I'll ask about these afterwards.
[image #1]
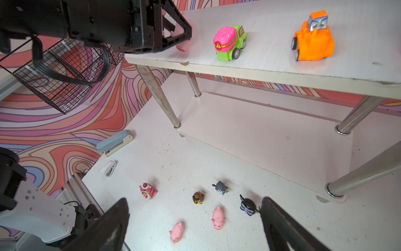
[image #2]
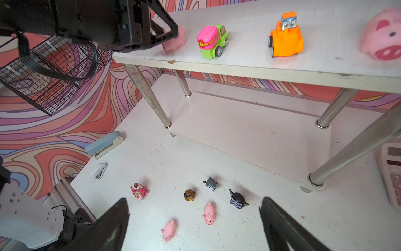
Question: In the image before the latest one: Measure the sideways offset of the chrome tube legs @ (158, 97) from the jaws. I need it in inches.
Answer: 4.4 in to the left.

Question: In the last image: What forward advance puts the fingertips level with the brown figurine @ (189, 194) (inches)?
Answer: 8.9 in along the approach axis.

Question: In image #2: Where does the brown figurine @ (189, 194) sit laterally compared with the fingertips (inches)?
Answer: Approximately 0.6 in to the left.

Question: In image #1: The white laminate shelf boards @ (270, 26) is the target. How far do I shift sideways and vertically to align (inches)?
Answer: Move 4.9 in to the right and 4.7 in up.

